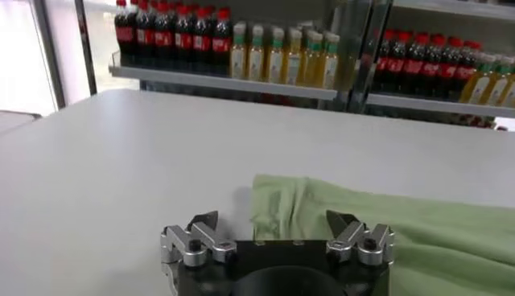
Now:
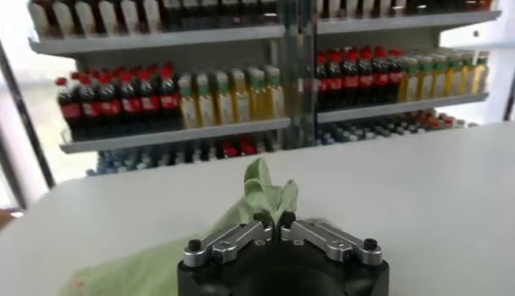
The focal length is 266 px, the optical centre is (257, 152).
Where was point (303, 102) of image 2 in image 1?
[356, 78]
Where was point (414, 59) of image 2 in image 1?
[492, 56]
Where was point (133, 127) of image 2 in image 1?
[179, 64]
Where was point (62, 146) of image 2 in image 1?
[110, 68]
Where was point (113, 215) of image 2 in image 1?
[156, 126]
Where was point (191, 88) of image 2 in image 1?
[244, 37]
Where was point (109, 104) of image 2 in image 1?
[162, 35]
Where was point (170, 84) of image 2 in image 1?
[225, 28]
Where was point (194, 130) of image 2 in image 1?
[238, 81]
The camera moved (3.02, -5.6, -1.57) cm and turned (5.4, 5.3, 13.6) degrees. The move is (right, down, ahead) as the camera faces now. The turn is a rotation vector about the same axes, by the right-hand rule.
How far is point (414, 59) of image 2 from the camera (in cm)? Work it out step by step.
Match in image 1: (492, 56)
Lens distortion: small
Without the rotation = (492, 56) rotated by (-5.4, -5.3, -13.6) degrees = (422, 45)
Shift in y = 45 − 59 = -14 px
Pixels from centre = 45 − 152 = -107 px
Depth = (focal length × move down − pixels from centre × move ahead) / shift = (266 × (-5.6) − (-107) × (-1.57)) / (-14) = (-1489.6 − 167.99) / (-14) = -1657.59 / (-14) = 118.4 cm
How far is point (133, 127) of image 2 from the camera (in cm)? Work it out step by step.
Match in image 1: (179, 64)
Lens distortion: small
Without the rotation = (179, 64) rotated by (-5.4, -5.3, -13.6) degrees = (138, 112)
Shift in y = 112 − 127 = -15 px
Pixels from centre = 112 − 152 = -40 px
Depth = (focal length × move down − pixels from centre × move ahead) / shift = (266 × (-5.6) − (-40) × (-1.57)) / (-15) = (-1489.6 − 62.8) / (-15) = -1552.4 / (-15) = 103.5 cm
